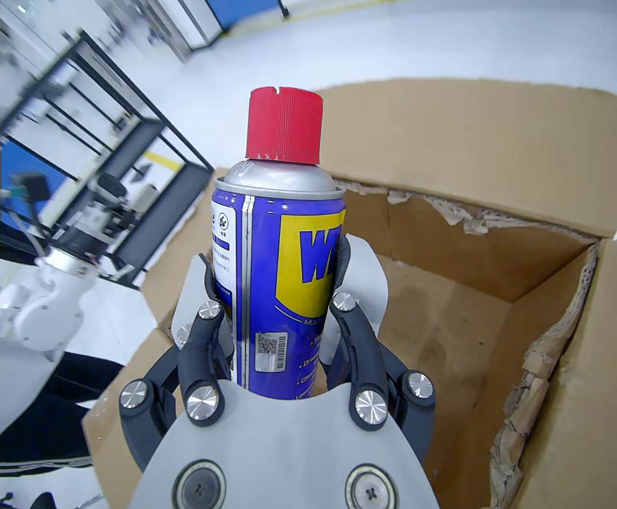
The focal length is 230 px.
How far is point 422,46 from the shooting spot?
147.9 cm

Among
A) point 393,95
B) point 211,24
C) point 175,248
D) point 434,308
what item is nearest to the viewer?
point 393,95

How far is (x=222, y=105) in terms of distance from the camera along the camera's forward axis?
244.4 centimetres

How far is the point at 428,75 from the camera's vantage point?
1358 millimetres

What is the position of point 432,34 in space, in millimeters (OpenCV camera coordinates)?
(1023, -1552, 1483)

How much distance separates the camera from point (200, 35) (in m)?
3.560

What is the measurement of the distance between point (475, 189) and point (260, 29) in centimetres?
408.0

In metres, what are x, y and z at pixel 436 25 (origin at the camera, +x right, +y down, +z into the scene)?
(1.083, -1.661, 1.505)

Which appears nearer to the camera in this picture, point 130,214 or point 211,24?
point 130,214

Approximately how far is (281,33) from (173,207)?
2.693m

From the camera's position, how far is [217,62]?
3108 millimetres

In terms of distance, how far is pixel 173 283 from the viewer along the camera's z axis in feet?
0.951

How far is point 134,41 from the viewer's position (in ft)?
11.694

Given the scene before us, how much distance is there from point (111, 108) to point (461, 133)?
389.7cm

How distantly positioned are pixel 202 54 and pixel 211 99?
69.32 inches

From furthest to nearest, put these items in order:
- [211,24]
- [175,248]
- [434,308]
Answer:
1. [211,24]
2. [175,248]
3. [434,308]

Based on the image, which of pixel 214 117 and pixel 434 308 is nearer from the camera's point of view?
pixel 434 308

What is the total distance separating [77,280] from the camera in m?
0.326

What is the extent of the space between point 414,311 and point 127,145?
1283 millimetres

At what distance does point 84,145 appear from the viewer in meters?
2.742

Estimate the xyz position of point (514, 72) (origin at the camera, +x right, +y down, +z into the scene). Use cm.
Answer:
(122.5, -97.8, 108.4)

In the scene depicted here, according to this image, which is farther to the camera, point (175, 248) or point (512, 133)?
point (175, 248)

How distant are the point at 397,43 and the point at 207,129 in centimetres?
186.1
